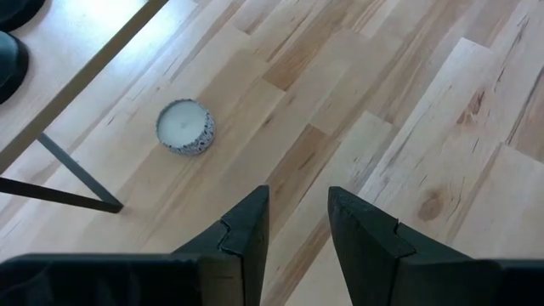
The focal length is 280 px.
Distance from the fingertips to the round candle bowl seen at 185,124: 22 cm.
